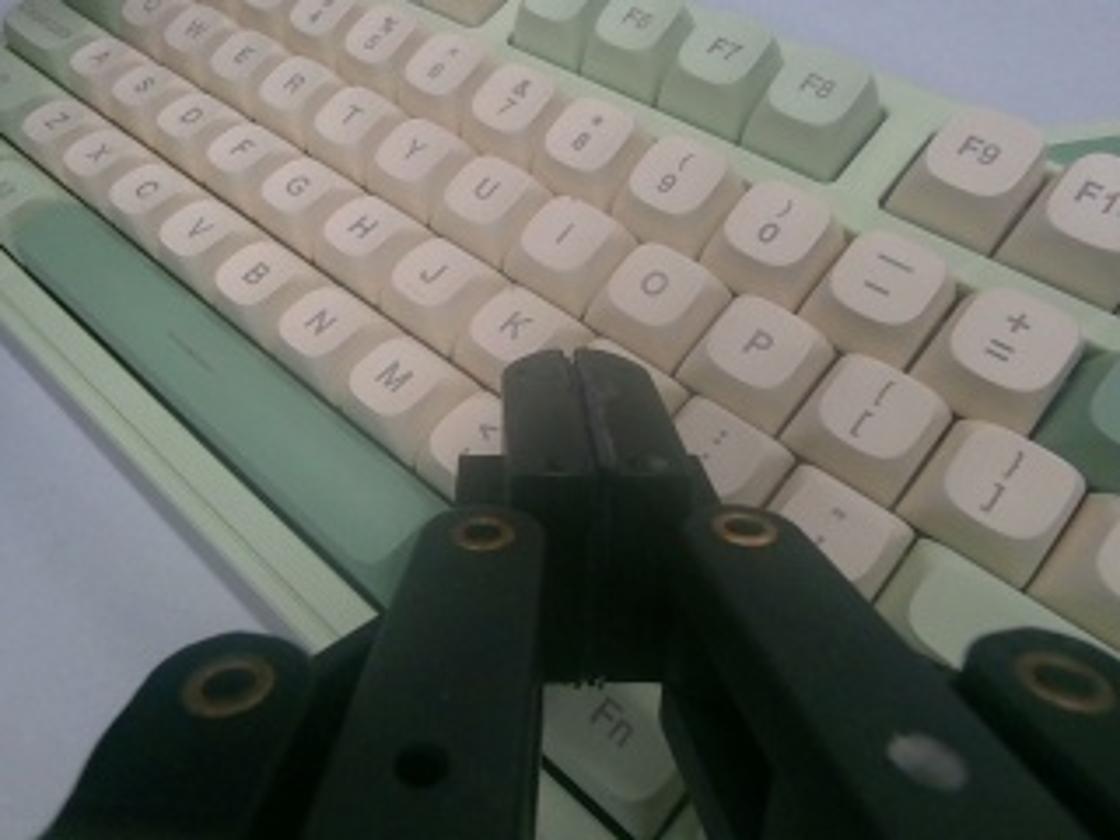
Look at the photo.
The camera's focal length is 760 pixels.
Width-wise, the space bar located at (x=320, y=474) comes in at 1.7 cm.
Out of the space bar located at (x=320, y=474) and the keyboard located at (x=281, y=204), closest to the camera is the space bar.
